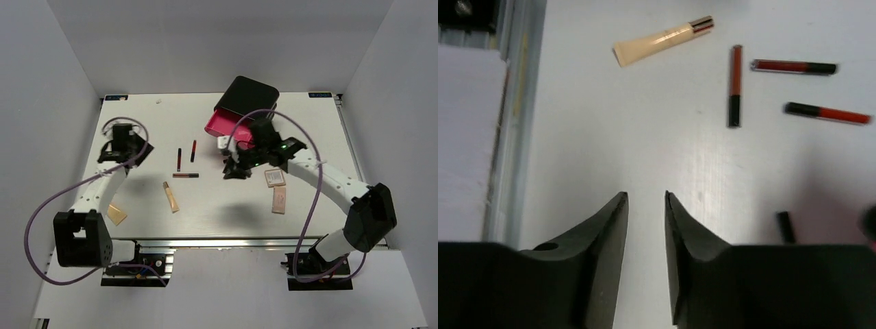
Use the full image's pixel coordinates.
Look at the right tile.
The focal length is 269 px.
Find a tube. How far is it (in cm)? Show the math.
Location: (664, 39)
Opposite edges: (614, 55), (713, 28)
Apparent size = sqrt((713 - 614)^2 + (55 - 28)^2) = 103 px
True size ≈ 13.0 cm
Distance from the camera = focal length * true size / apparent size = 269 * 13.0 / 103 = 34.0 cm
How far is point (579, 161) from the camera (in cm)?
32.4
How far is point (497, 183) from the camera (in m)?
0.317
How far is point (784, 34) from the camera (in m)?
0.348
